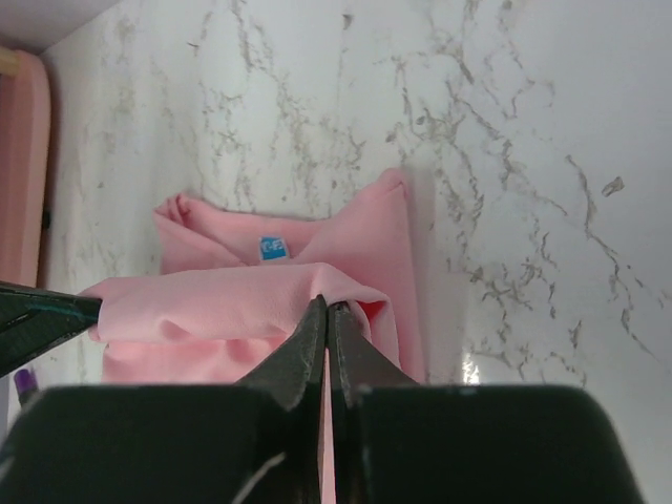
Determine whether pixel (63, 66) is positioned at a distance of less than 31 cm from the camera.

No

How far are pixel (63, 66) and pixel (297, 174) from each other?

Roughly 41.6 cm

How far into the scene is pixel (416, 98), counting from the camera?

Roughly 18.4 cm

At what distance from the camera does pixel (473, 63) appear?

Roughly 16.8 cm

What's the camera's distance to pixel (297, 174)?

Roughly 23.0 cm

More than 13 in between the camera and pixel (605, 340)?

No

